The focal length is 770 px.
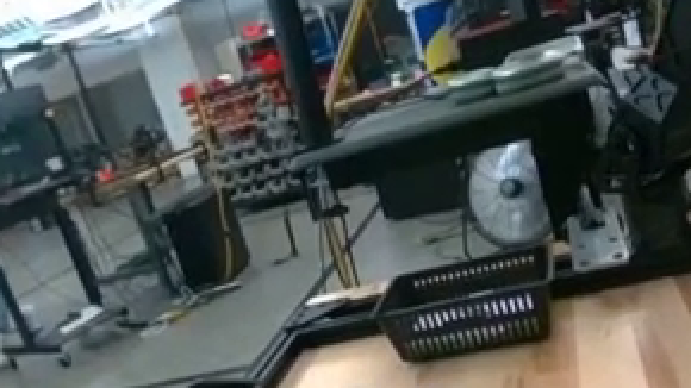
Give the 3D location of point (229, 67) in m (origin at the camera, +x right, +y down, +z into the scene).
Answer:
(-0.781, -0.832, 5.308)

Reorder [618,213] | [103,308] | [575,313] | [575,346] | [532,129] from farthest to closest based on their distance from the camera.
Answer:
[103,308], [532,129], [618,213], [575,313], [575,346]

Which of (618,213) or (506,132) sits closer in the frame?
(618,213)

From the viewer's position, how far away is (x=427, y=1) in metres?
1.468

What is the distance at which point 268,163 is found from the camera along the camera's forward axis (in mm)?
5235

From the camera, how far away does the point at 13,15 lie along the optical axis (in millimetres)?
5027

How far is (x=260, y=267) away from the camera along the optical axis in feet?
15.533

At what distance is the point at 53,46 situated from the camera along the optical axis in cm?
503.5

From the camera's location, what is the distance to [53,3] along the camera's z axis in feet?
16.615

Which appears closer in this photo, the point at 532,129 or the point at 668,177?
the point at 668,177

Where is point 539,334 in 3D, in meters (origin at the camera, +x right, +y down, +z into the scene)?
(0.158, 0.116, 0.626)

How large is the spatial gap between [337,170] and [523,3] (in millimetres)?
389

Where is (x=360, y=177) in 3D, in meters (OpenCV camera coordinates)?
(0.022, -0.022, 1.154)

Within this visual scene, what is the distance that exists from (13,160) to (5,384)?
1.189m

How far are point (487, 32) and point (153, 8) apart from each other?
14.030 ft

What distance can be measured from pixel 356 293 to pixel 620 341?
1.094 feet

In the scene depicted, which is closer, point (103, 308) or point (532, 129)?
point (532, 129)

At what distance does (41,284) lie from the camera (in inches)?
168.44

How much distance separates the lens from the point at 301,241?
5025 millimetres

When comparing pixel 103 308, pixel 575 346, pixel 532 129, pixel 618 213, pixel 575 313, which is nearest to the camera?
pixel 575 346

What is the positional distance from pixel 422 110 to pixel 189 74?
4.292 m

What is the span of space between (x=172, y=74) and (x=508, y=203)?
283.9cm

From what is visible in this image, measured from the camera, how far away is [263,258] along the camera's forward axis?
491.5 centimetres
